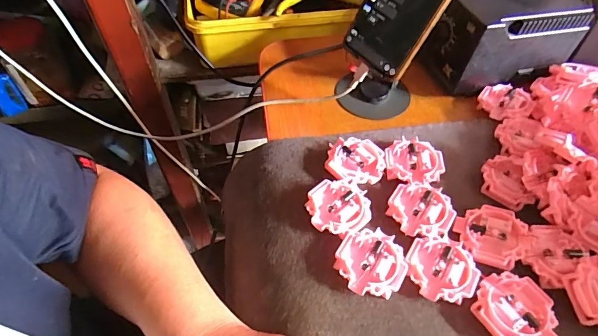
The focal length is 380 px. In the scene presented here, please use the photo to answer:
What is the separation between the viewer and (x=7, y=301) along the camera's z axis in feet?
0.73

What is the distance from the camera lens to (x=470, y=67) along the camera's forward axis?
0.40 m

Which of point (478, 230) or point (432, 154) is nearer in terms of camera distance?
point (478, 230)

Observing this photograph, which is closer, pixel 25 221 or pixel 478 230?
pixel 25 221

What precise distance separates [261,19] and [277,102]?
147 mm

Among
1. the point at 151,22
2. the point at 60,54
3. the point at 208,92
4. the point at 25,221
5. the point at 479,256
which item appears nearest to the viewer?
the point at 25,221

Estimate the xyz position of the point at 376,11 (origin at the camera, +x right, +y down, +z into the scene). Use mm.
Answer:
(73, -149, 372)

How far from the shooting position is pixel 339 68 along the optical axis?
0.46m

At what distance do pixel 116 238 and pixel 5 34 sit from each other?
1.717 ft

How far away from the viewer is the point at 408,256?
301 millimetres

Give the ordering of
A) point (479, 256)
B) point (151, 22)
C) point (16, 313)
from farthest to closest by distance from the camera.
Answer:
point (151, 22) → point (479, 256) → point (16, 313)

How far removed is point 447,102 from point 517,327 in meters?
0.25

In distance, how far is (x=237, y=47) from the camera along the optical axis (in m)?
0.54

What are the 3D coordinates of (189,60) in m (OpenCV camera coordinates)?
(-0.166, -0.162, 0.577)

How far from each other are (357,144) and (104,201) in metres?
0.23

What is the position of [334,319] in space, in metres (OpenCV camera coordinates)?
(0.026, 0.112, 0.278)

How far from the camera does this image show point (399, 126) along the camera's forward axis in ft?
1.33

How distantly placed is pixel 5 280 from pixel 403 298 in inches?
10.63

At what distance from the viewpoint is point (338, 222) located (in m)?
0.31

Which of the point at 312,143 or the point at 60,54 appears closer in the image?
the point at 312,143

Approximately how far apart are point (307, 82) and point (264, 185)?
16.0 cm

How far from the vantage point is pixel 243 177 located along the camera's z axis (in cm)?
38.5

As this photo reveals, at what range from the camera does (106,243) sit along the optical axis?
29.2 centimetres
